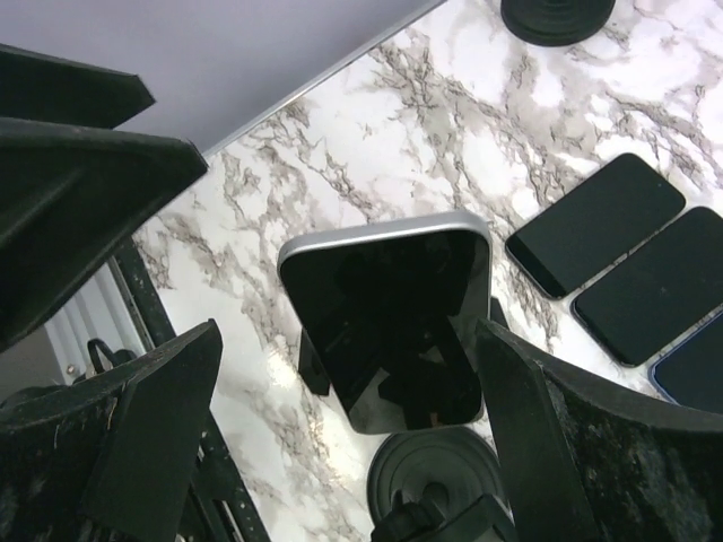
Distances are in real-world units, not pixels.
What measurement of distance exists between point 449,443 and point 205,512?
221 millimetres

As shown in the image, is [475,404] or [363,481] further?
[363,481]

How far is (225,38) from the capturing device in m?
0.441

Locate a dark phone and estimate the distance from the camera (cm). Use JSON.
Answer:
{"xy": [390, 316], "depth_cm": 20.5}

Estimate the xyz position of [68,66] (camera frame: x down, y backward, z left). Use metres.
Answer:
(-0.081, -0.170, 0.115)

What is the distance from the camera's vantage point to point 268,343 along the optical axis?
1.377 ft

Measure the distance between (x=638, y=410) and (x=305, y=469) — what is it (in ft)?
1.161

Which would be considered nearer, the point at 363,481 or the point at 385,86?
the point at 363,481

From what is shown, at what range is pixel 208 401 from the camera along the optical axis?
13.8 cm

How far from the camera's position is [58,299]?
0.130 meters

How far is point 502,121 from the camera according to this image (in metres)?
0.440

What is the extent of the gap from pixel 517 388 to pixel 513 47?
0.459m

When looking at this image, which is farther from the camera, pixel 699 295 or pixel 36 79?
pixel 699 295

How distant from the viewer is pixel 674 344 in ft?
1.157

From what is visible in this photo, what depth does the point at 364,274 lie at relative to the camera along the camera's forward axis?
0.620 ft

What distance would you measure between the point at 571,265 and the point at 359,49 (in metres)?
0.347

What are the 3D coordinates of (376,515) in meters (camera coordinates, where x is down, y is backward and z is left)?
(0.192, -0.349, -0.010)

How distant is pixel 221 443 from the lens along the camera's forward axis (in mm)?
402
